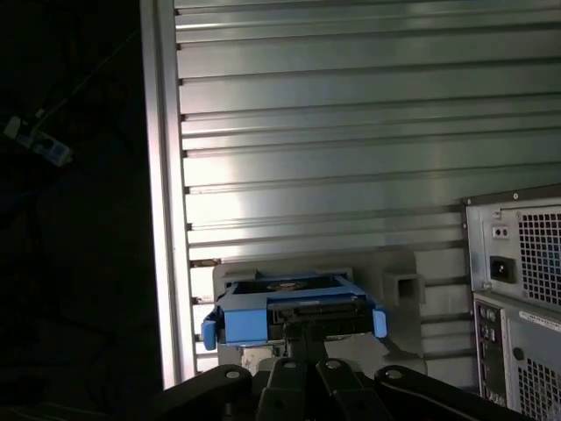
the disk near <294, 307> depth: 22.3 centimetres
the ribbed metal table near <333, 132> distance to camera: 38.1 centimetres
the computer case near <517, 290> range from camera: 31.8 centimetres
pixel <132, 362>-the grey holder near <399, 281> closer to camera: the grey holder near <399, 281>
